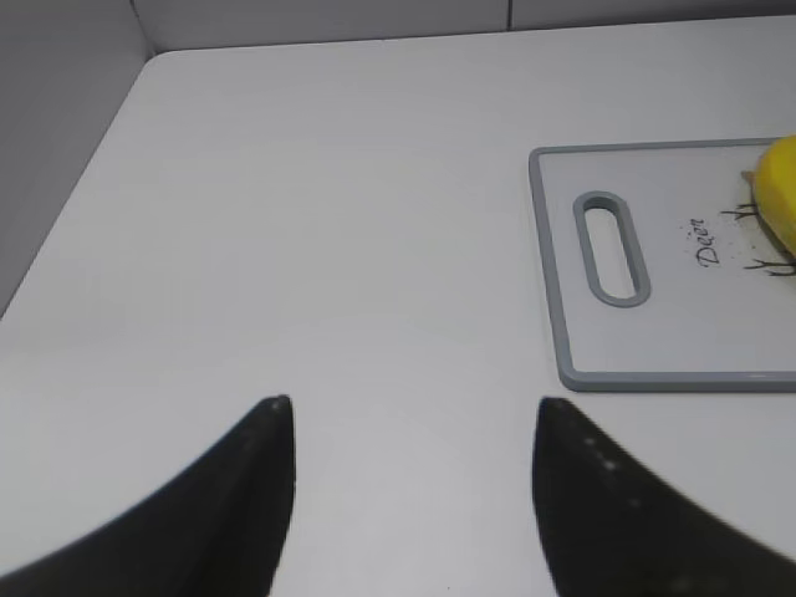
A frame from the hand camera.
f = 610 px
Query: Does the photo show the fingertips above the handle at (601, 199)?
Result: No.
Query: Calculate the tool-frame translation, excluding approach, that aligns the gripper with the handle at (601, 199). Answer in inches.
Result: Right 5.8 inches, down 1.3 inches.
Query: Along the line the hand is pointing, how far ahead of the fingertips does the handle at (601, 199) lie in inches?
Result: Approx. 14.1 inches.
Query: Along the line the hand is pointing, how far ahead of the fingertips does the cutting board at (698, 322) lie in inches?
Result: Approx. 10.0 inches.
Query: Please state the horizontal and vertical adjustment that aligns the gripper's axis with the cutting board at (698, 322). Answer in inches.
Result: Right 7.3 inches, down 3.5 inches.
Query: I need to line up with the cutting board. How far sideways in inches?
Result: Right 7.3 inches.
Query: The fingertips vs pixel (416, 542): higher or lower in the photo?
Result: Higher.
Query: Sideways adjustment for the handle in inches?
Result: Right 5.8 inches.
